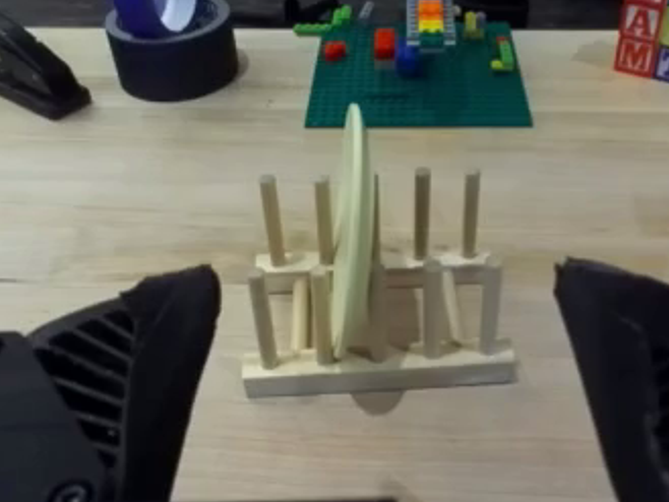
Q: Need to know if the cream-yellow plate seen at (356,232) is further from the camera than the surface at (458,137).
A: no
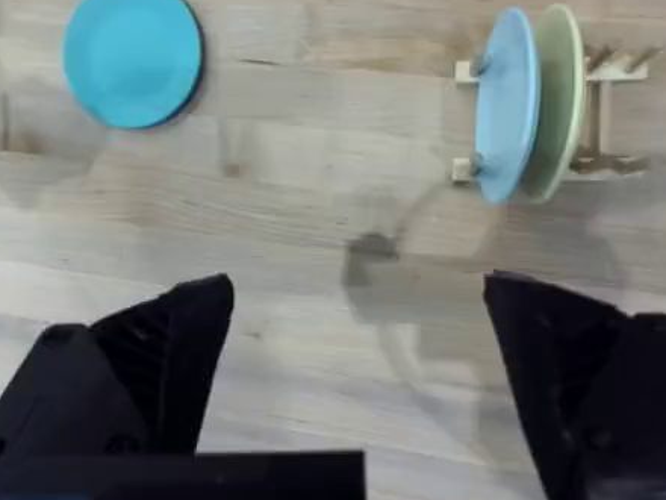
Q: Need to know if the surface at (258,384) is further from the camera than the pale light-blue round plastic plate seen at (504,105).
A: yes
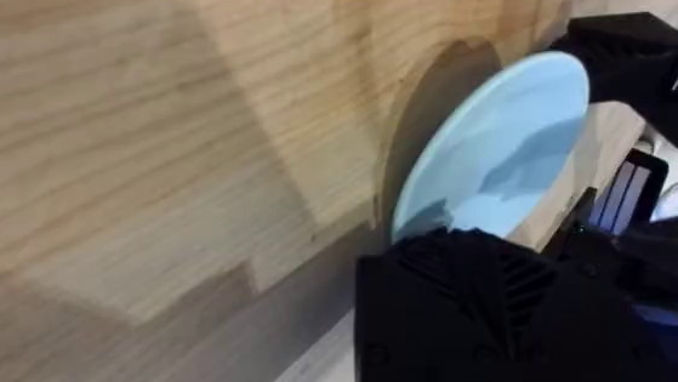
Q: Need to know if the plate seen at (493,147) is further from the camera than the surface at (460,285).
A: yes
